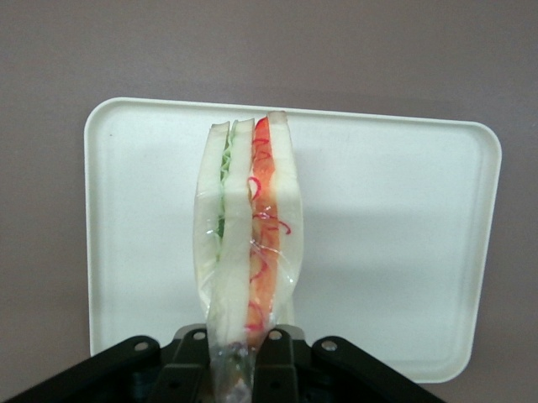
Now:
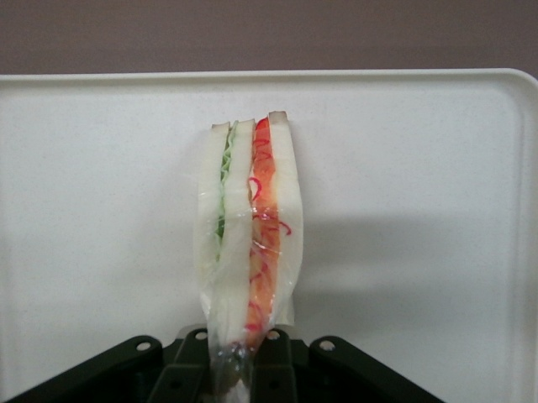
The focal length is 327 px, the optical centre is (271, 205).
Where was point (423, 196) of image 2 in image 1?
[409, 204]
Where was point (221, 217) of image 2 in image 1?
moved
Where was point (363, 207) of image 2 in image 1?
[368, 209]
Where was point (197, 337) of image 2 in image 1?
on the gripper
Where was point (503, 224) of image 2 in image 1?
[461, 228]
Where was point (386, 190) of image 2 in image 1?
[385, 198]
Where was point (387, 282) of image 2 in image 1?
[379, 262]
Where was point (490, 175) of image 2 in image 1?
[456, 193]
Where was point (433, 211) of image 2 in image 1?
[415, 215]
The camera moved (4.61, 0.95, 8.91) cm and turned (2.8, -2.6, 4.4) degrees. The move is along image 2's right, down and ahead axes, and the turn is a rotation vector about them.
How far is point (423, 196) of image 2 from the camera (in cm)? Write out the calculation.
Match in image 1: (409, 204)
Lens distortion: small
Without the rotation = (409, 204) rotated by (-2.8, 2.6, -4.4) degrees = (427, 209)
Disparity in y = 209 - 196 = 13 px
Pixels from centre = 209 - 205 = 4 px
Depth = (focal length * move down - pixels from centre * move ahead) / disparity = (327 * 0.95 - 4 * 8.91) / 13 = (310.65 - 35.64) / 13 = 275.01 / 13 = 21.2 cm
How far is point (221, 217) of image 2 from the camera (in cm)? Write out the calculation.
Match in image 1: it moved, so can't triangulate
Depth ≈ 14.9 cm
